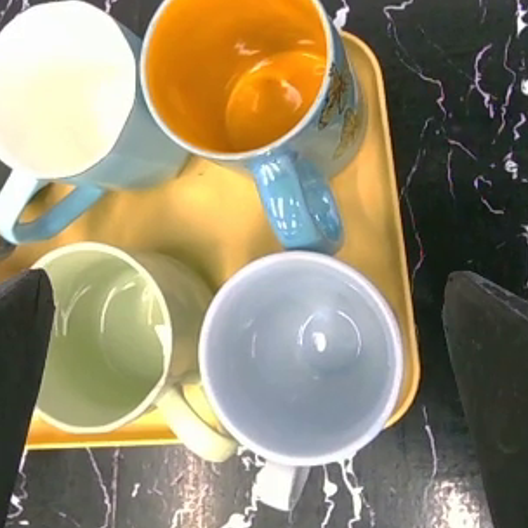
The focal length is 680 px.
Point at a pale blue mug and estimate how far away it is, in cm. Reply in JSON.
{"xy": [304, 356], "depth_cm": 34.6}
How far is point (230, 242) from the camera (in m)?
0.392
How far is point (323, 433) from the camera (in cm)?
28.4
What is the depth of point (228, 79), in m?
0.373
